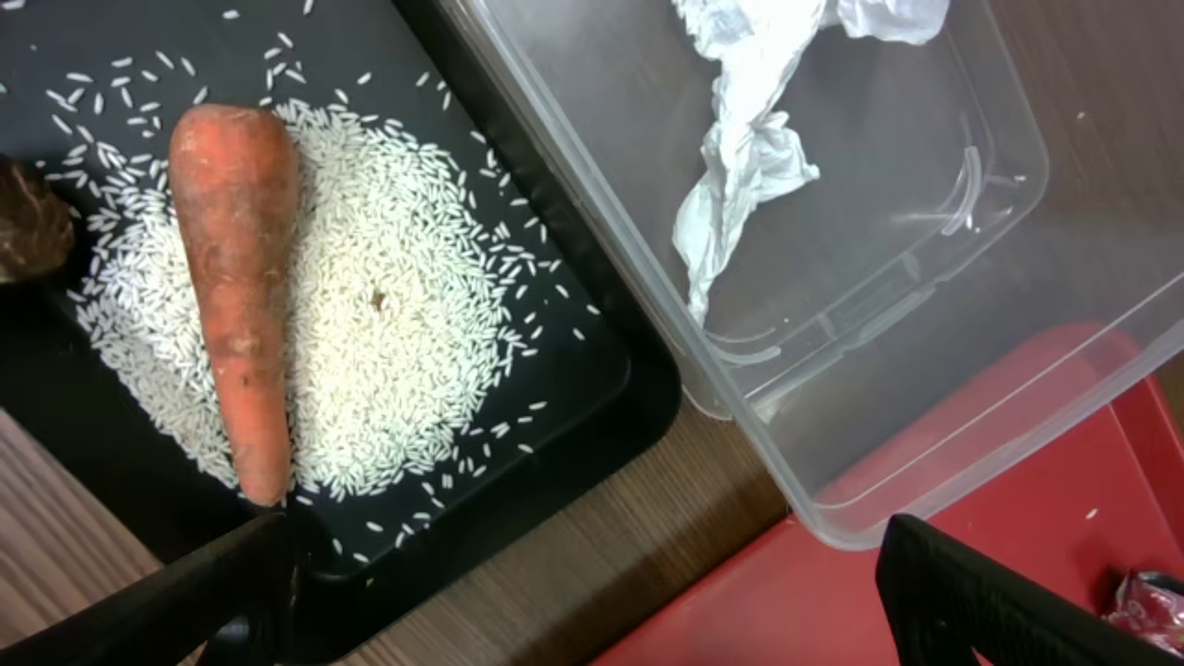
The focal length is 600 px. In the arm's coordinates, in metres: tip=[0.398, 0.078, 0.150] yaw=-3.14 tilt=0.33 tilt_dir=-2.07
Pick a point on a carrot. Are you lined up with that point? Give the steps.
Carrot: at (232, 154)
Spot straight below the gripper: (529, 350)
Gap right in the picture: about -0.094 m
Gap up in the picture: about 0.071 m
Picture right, in the arm's axes = (cos(yaw), sin(yaw)) = (cos(-3.14), sin(-3.14)) = (-1.000, -0.002)
Picture up, in the arm's axes = (-sin(yaw), cos(yaw)) = (0.002, -1.000)
Move = gap right * picture right + gap up * picture up = -0.094 * (-1.000, -0.002) + 0.071 * (0.002, -1.000) = (0.094, -0.071) m
New position = tip + move = (0.398, 0.078) + (0.094, -0.071) = (0.492, 0.007) m
Length of the move = sqrt(0.094^2 + (-0.071)^2) = 0.118 m
Lined up (within 0.02 m)? 0.118 >= 0.02, so no
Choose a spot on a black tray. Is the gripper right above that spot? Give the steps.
Black tray: at (605, 380)
Spot straight below the gripper: (529, 350)
Gap right in the picture: about 0.032 m
Gap up in the picture: about -0.013 m
Picture right, in the arm's axes = (cos(yaw), sin(yaw)) = (cos(-3.14), sin(-3.14)) = (-1.000, -0.002)
Picture up, in the arm's axes = (-sin(yaw), cos(yaw)) = (0.002, -1.000)
Move = gap right * picture right + gap up * picture up = 0.032 * (-1.000, -0.002) + (-0.013) * (0.002, -1.000) = (-0.032, 0.013) m
New position = tip + move = (0.398, 0.078) + (-0.032, 0.013) = (0.366, 0.091) m
Length of the move = sqrt((-0.032)^2 + 0.013^2) = 0.035 m
Lined up (within 0.02 m)? 0.035 >= 0.02, so no
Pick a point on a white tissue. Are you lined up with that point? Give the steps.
White tissue: at (750, 34)
Spot straight below the gripper: (529, 350)
Gap right in the picture: about 0.074 m
Gap up in the picture: about 0.117 m
Picture right, in the arm's axes = (cos(yaw), sin(yaw)) = (cos(-3.14), sin(-3.14)) = (-1.000, -0.002)
Picture up, in the arm's axes = (-sin(yaw), cos(yaw)) = (0.002, -1.000)
Move = gap right * picture right + gap up * picture up = 0.074 * (-1.000, -0.002) + 0.117 * (0.002, -1.000) = (-0.074, -0.117) m
New position = tip + move = (0.398, 0.078) + (-0.074, -0.117) = (0.324, -0.039) m
Length of the move = sqrt((-0.074)^2 + (-0.117)^2) = 0.138 m
Lined up (within 0.02 m)? 0.138 >= 0.02, so no
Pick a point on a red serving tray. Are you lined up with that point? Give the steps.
Red serving tray: at (1075, 517)
Spot straight below the gripper: (529, 350)
Gap right in the picture: about 0.283 m
Gap up in the picture: about -0.093 m
Picture right, in the arm's axes = (cos(yaw), sin(yaw)) = (cos(-3.14), sin(-3.14)) = (-1.000, -0.002)
Picture up, in the arm's axes = (-sin(yaw), cos(yaw)) = (0.002, -1.000)
Move = gap right * picture right + gap up * picture up = 0.283 * (-1.000, -0.002) + (-0.093) * (0.002, -1.000) = (-0.283, 0.092) m
New position = tip + move = (0.398, 0.078) + (-0.283, 0.092) = (0.115, 0.170) m
Length of the move = sqrt((-0.283)^2 + 0.092^2) = 0.298 m
Lined up (within 0.02 m)? 0.298 >= 0.02, so no
